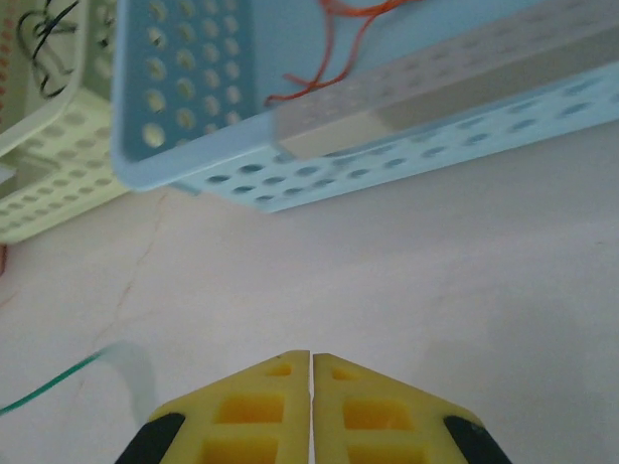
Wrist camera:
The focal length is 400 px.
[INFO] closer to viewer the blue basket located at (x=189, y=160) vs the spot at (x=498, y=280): The blue basket located at (x=189, y=160)
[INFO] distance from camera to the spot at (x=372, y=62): 7.3 inches
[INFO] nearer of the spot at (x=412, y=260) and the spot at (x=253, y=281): The spot at (x=412, y=260)
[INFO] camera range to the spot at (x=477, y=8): 6.6 inches
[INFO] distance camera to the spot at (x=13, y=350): 10.9 inches
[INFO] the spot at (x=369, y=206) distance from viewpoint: 6.9 inches
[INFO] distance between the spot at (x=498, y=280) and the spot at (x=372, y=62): 4.5 inches
